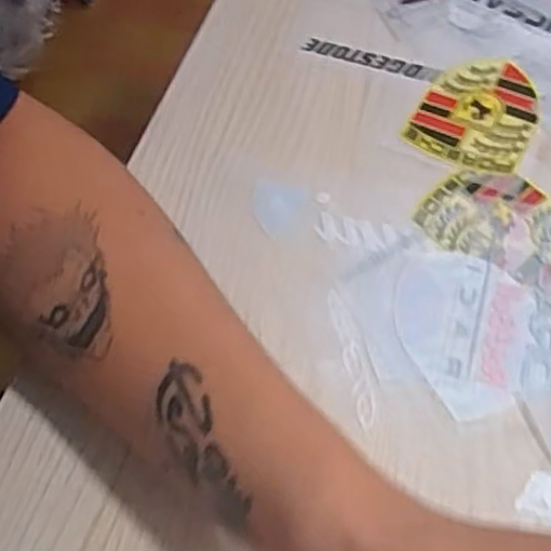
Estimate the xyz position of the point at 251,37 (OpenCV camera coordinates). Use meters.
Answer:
(-0.014, -0.136, 0.428)

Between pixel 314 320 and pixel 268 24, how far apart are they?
7.47 inches

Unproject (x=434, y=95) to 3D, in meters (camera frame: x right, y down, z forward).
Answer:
(0.084, -0.095, 0.395)

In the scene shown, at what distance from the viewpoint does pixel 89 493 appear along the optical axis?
1.031 feet

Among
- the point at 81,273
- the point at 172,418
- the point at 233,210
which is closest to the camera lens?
the point at 172,418

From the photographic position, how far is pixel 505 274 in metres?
0.339

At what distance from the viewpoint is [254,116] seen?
15.93 inches

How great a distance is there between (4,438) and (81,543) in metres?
0.057

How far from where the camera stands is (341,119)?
0.399m

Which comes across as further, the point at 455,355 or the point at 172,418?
the point at 455,355

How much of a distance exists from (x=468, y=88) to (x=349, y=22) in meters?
0.082

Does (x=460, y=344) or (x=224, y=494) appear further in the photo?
(x=460, y=344)

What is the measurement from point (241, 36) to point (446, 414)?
0.241 m

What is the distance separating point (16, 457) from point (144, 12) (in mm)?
1293

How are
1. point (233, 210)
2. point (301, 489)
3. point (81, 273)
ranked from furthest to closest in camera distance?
point (233, 210) > point (81, 273) > point (301, 489)

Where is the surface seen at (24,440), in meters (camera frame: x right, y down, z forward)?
(-0.103, 0.067, 0.328)

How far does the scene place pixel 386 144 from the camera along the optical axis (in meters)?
0.385

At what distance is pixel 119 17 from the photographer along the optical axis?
58.90 inches

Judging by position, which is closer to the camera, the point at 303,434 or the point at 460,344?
the point at 303,434

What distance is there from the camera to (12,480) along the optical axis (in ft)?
1.057

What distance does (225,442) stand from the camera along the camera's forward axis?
24.9 centimetres

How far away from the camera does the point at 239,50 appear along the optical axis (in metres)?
0.424

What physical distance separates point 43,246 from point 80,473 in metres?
0.094
